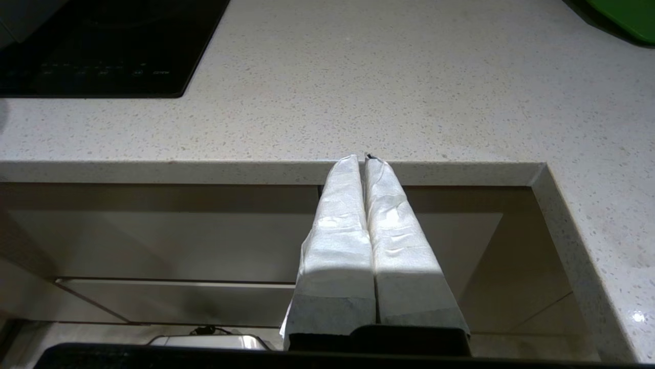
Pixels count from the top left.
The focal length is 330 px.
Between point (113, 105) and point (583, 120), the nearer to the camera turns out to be point (583, 120).
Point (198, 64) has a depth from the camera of 407 millimetres.
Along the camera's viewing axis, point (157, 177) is 325 millimetres out.
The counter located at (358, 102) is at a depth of 340 millimetres.
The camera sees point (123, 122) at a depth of 350 millimetres.
